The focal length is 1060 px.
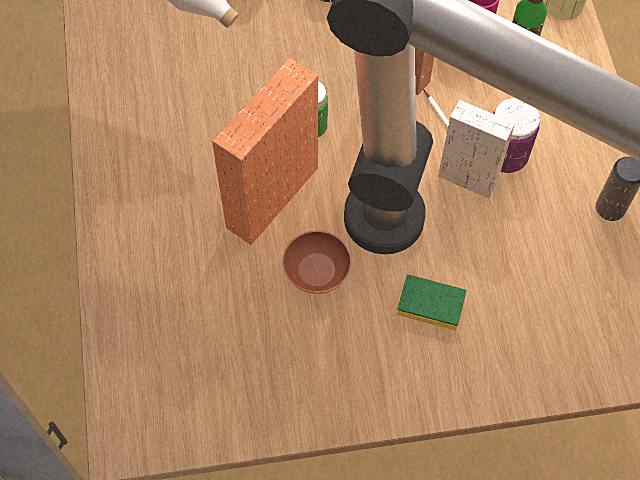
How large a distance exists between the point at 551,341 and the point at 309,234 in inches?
17.13

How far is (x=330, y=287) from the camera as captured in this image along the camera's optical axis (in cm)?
176.2

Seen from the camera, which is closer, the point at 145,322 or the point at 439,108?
the point at 145,322

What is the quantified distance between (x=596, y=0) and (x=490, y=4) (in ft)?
4.108

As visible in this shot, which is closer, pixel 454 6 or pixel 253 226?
pixel 454 6

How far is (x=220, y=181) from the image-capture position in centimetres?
167.8

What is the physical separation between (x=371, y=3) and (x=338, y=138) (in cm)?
66.0

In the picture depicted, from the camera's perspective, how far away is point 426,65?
1889 millimetres

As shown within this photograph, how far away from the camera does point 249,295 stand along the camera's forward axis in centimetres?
177.1

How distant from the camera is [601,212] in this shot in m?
1.827

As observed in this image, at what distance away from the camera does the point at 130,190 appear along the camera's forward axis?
1860mm

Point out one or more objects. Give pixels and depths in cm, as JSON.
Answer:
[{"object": "box", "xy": [268, 150], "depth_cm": 163.2}, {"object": "sponge", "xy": [431, 302], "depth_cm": 173.9}]

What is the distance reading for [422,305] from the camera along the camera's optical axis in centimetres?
173.6

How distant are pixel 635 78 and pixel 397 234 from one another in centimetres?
152.2

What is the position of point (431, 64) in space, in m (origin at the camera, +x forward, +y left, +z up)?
(1.910, -0.200, 0.315)

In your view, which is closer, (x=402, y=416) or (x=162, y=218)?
(x=402, y=416)

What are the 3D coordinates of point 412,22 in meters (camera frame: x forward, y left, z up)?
(1.294, -0.112, 0.264)

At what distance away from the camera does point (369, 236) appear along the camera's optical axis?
5.848 ft
